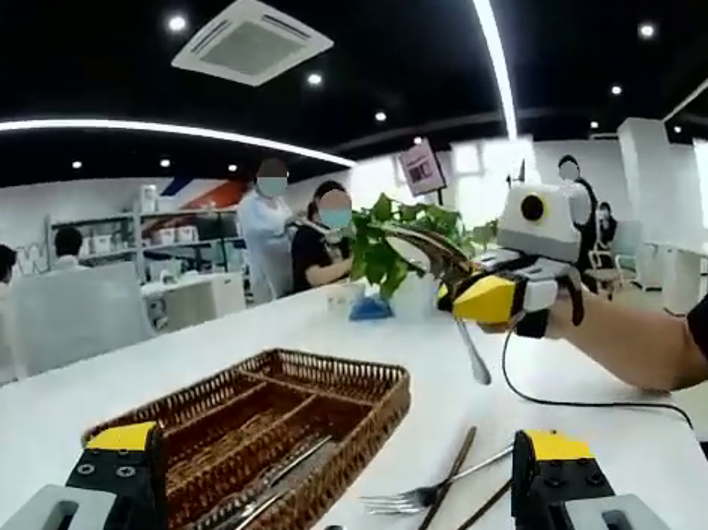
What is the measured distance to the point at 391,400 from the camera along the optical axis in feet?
1.072

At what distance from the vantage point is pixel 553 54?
7.277 ft

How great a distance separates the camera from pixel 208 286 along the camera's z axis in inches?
110.60

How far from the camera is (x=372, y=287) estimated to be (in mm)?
937

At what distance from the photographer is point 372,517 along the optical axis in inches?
7.91

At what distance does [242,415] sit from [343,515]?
7.65 inches

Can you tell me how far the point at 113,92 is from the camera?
2129mm

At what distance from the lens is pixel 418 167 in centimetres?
214.7

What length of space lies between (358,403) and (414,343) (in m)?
0.323

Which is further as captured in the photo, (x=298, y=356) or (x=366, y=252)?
(x=366, y=252)

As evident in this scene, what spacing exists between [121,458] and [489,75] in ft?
13.143

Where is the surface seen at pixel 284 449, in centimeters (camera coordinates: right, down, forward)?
(-7.2, 19.5, 29.0)

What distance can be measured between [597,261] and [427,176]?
1.882 m

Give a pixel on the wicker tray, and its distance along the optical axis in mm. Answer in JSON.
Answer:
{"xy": [370, 407], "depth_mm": 313}

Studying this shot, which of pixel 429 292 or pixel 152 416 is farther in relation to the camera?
pixel 429 292

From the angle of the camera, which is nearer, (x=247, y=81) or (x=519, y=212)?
(x=519, y=212)

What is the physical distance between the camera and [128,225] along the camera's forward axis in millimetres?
4037

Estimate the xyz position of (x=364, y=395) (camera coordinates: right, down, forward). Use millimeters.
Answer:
(15, 179, 410)
